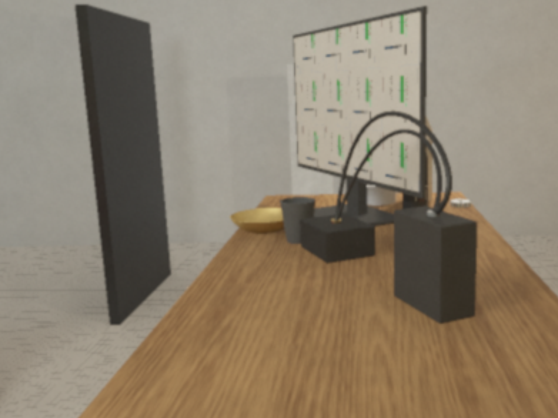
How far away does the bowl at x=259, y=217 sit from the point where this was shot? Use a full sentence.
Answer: In this image, the depth of the bowl at x=259, y=217 is roughly 136.3 centimeters.
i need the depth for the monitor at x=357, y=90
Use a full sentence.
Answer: The monitor at x=357, y=90 is at a depth of 128.5 centimeters.
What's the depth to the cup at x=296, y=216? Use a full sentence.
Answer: From where the picture was taken, the cup at x=296, y=216 is about 116.0 centimeters away.
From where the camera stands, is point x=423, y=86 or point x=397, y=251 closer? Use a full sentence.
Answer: Measured from the camera, the closer of point x=423, y=86 and point x=397, y=251 is point x=397, y=251.
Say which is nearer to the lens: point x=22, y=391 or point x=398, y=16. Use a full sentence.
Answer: Looking at point x=22, y=391 and point x=398, y=16, what sits nearer the lens is point x=398, y=16.
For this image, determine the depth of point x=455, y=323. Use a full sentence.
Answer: In camera coordinates, point x=455, y=323 has a depth of 75.9 centimeters.
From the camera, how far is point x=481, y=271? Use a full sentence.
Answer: Point x=481, y=271 has a depth from the camera of 95.7 centimeters.
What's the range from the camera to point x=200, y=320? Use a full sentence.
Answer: Point x=200, y=320 appears at a camera distance of 81.4 centimeters.
